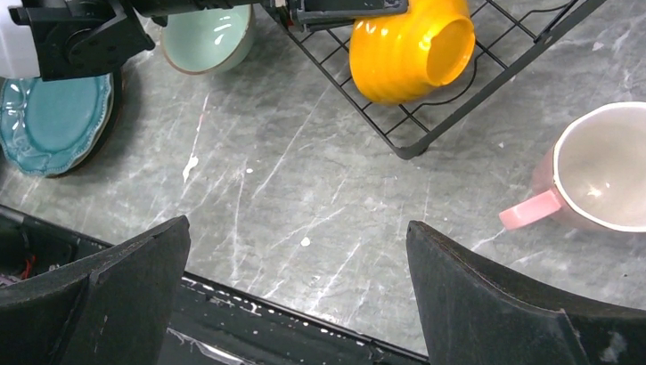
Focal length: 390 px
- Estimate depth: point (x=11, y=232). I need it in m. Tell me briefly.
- Its depth is about 0.503m.
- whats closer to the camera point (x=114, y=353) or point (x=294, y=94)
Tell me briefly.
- point (x=114, y=353)
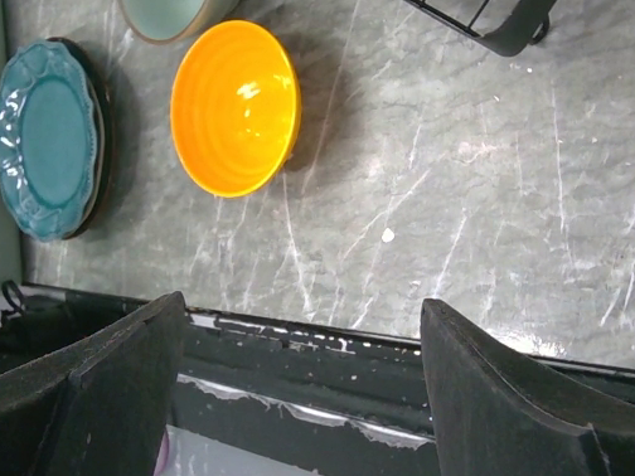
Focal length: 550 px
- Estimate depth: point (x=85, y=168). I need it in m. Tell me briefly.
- Its depth is about 0.528m.
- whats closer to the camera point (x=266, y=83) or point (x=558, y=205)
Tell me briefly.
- point (x=558, y=205)
